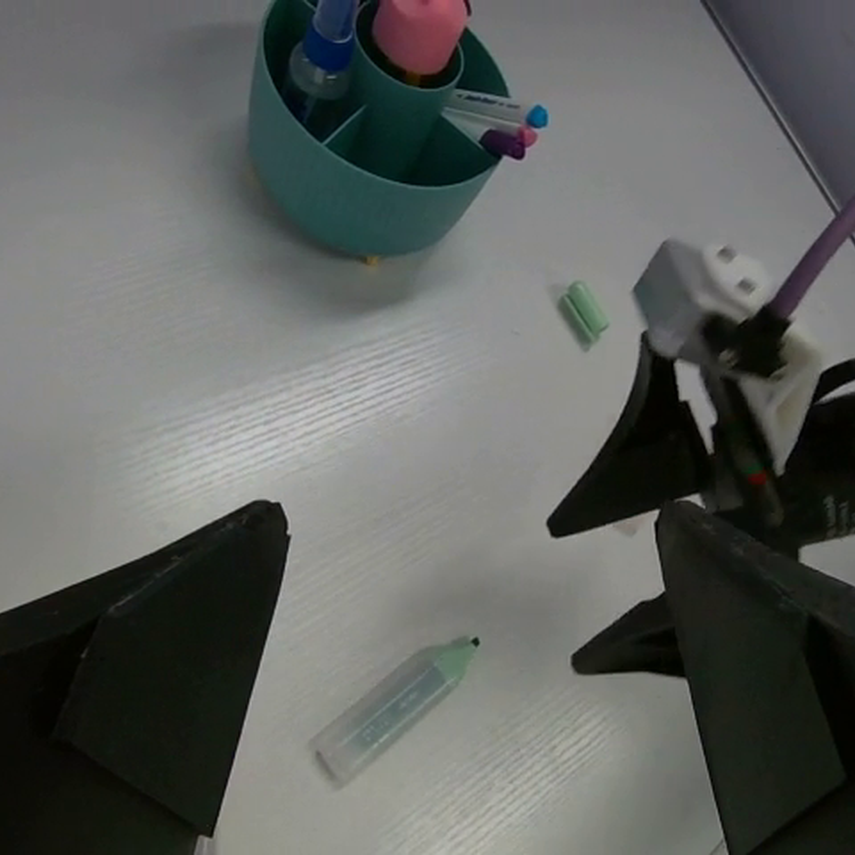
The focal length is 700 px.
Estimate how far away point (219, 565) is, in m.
0.116
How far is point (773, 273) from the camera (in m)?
0.635
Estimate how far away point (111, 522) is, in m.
0.344
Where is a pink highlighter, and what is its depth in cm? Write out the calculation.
Position in the image: (417, 34)
Opposite edges: (376, 42), (456, 42)
Size in the image = 456 - 376 = 80 px
Real size ≈ 4.1 cm
Depth = focal length × real size / size in the image = 700 × 4.1 / 80 = 35.9 cm
